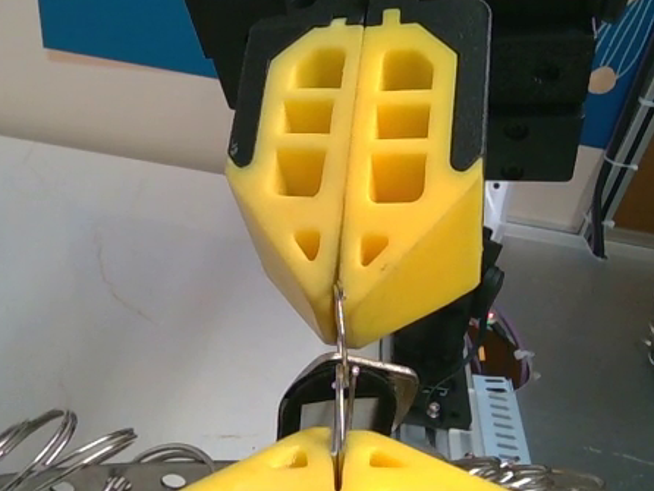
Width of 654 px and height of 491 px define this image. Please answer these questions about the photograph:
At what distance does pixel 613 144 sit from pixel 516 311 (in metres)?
0.279

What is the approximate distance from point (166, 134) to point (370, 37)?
0.748 metres

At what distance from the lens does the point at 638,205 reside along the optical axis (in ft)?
2.701

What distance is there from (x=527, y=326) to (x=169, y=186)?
479 millimetres

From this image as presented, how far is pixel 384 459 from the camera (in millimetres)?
81

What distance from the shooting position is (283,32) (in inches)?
4.97

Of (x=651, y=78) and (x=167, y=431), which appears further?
(x=651, y=78)

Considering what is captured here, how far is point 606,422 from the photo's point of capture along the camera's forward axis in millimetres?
525

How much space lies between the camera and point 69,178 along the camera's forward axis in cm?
74.6

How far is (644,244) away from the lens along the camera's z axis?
2.690 ft

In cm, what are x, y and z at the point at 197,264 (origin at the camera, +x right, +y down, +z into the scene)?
(-14.2, 2.1, 63.5)

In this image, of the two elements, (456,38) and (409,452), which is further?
(456,38)

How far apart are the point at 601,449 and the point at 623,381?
0.104 meters

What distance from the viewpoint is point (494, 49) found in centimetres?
14.4

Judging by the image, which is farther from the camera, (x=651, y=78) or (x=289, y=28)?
(x=651, y=78)

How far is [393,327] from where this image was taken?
11.0cm

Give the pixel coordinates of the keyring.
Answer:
[342,337]

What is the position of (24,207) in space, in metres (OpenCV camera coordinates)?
(-0.356, -0.045, 0.678)
